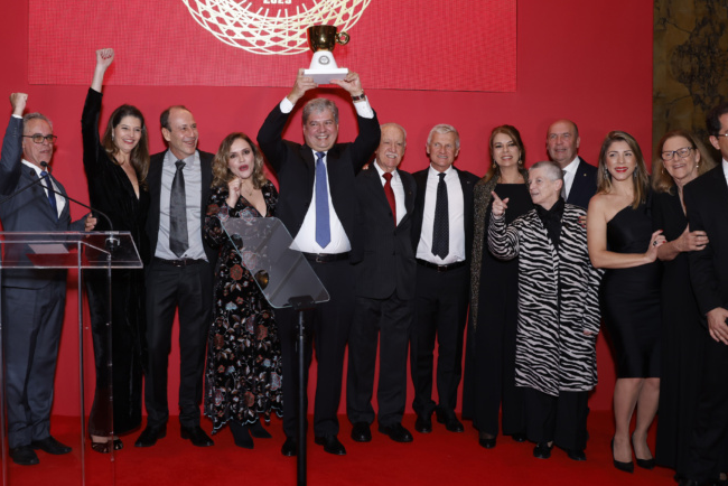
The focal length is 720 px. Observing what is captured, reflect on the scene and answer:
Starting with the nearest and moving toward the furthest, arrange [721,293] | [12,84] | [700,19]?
[721,293]
[12,84]
[700,19]

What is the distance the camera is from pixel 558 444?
4.23 meters

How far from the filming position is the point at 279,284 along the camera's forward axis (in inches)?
96.1

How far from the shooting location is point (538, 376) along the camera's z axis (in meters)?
4.19

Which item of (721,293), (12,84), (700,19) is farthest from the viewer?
(700,19)

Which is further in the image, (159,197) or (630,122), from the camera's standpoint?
(630,122)

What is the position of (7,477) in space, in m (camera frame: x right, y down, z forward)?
(-1.32, 0.87, 2.58)

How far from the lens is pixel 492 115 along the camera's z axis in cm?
519

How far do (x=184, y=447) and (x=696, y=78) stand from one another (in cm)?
745

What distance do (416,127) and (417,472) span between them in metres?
2.33

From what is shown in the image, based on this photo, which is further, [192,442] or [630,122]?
[630,122]

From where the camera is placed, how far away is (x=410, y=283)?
449cm

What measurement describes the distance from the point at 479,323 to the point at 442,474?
3.18 feet

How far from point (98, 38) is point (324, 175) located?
1872 millimetres

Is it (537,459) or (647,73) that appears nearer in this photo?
(537,459)

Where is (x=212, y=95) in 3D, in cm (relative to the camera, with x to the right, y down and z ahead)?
(-103, -100, 481)

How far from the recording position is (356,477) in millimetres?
3801

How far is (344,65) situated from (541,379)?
7.91 feet

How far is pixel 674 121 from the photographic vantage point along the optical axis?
8799mm

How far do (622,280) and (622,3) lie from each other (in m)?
2.36

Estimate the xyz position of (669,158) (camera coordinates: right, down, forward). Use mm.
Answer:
(1620, -455, 4031)

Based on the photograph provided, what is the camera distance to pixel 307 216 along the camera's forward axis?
4.18 metres

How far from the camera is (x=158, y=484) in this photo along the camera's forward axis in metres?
3.57
